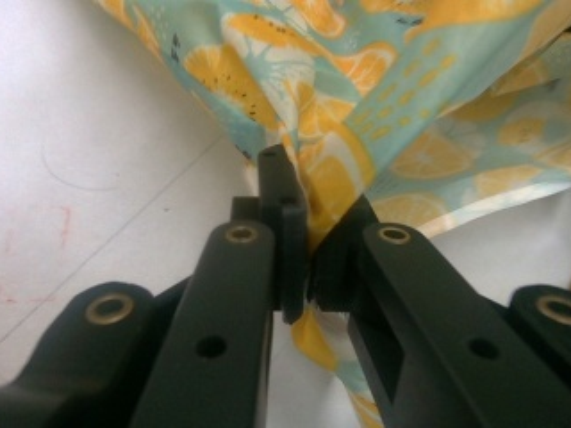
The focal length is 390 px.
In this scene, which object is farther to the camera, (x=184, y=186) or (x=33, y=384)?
(x=184, y=186)

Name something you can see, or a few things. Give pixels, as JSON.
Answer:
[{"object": "orange-print cloth", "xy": [389, 107]}]

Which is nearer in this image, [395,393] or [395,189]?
[395,393]

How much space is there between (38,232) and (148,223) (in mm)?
48

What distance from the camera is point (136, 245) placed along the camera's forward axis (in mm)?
177

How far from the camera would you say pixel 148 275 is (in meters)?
0.174

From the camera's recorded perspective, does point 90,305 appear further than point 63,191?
No

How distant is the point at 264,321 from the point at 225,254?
19mm

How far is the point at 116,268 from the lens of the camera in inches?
6.76

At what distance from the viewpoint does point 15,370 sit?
0.148 meters

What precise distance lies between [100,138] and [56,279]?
0.072 metres

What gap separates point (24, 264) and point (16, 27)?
13.2 centimetres

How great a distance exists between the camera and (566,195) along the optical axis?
242 mm

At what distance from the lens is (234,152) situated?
0.207 metres

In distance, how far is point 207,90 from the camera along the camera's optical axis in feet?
0.505

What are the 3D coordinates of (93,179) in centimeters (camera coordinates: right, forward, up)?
(-9.3, 18.3, 1.7)

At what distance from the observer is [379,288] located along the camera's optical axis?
0.073 meters

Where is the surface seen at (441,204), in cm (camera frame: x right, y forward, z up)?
(7.4, 18.8, 0.5)
